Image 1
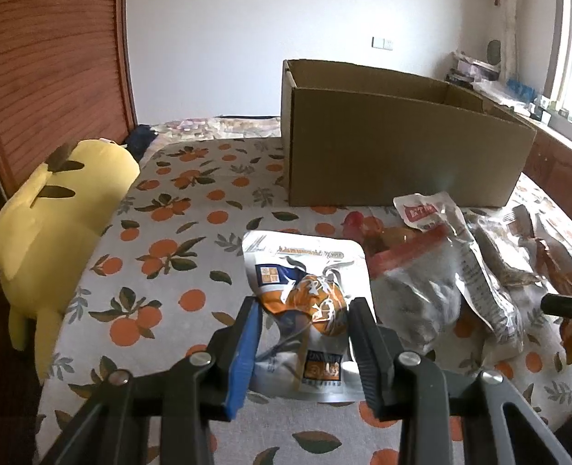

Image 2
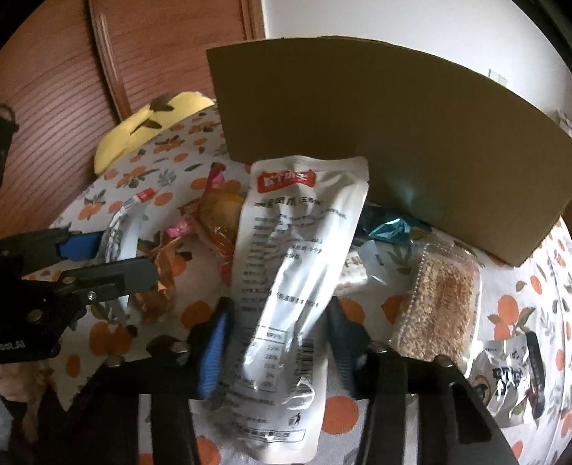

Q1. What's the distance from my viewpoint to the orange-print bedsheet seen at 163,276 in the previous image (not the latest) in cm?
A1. ~21.3 centimeters.

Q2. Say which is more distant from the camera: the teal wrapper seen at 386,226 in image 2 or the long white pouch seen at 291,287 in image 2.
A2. The teal wrapper.

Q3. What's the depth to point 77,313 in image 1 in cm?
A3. ~17.6 centimeters.

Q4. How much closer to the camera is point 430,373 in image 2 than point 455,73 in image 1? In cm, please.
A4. 160.6 centimeters.

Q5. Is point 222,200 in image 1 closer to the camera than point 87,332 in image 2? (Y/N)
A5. N.

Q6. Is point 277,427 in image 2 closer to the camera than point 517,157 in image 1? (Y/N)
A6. Y.

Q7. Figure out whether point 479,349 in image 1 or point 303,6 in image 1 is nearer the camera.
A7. Point 479,349 in image 1.

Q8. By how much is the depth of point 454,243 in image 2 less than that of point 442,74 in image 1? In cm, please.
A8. 160.9 centimeters.

